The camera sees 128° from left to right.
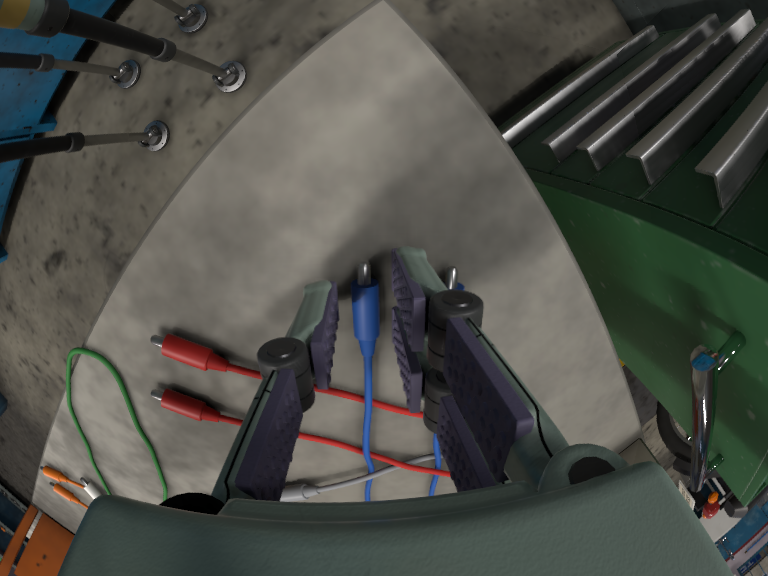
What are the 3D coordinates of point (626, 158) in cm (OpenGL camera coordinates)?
(28.8, 15.4, -31.9)

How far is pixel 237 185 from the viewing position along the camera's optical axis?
0.13 metres

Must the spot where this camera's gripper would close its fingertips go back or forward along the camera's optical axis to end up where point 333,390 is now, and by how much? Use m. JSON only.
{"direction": "forward", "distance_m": 0.045}

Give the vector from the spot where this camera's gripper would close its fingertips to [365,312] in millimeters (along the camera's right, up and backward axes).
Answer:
(-1, 1, -17)

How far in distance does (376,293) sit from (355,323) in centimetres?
1.7

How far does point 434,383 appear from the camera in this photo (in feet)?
0.32

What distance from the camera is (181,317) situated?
0.507 feet

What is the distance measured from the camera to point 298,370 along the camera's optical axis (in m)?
0.09

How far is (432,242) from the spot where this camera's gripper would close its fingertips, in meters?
0.05

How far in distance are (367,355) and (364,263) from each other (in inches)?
1.75

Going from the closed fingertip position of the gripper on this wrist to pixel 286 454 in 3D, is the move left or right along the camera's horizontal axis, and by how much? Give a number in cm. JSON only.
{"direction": "left", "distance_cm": 1.7}

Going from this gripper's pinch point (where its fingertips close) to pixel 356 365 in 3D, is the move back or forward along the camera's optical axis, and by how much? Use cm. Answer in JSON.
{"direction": "forward", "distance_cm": 4.3}

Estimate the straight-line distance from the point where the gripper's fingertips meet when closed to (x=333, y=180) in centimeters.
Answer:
5.7

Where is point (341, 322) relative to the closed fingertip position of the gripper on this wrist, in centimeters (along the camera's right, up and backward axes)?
(-1.3, -0.5, -3.2)

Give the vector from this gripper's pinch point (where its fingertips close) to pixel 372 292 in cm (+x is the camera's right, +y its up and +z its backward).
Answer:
(0.2, 1.0, -1.4)

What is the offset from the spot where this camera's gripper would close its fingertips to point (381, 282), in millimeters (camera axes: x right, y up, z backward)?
(6, 14, -25)

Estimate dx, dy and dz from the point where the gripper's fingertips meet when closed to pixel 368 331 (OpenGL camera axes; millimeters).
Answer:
(0, -7, -20)

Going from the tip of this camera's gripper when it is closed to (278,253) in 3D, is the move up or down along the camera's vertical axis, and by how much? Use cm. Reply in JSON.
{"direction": "up", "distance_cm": 2.7}

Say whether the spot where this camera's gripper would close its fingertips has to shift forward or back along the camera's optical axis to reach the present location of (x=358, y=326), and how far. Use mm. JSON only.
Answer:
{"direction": "forward", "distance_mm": 20}
